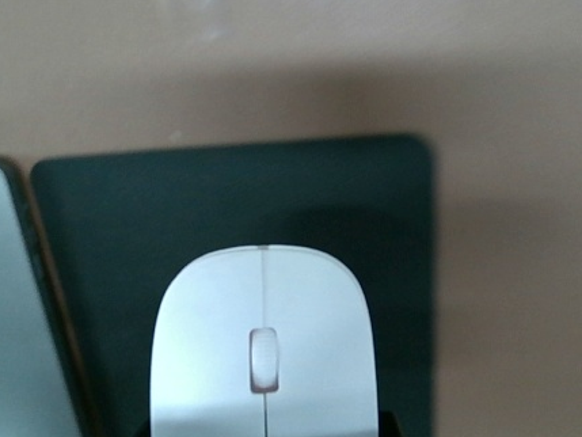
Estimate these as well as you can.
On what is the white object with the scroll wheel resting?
On a dark rectangular pad
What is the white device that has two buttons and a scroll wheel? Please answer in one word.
Mouse
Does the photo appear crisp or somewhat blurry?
Somewhat blurry
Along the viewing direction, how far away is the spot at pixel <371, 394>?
approximately 13.8 cm
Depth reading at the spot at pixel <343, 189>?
approximately 20.7 cm
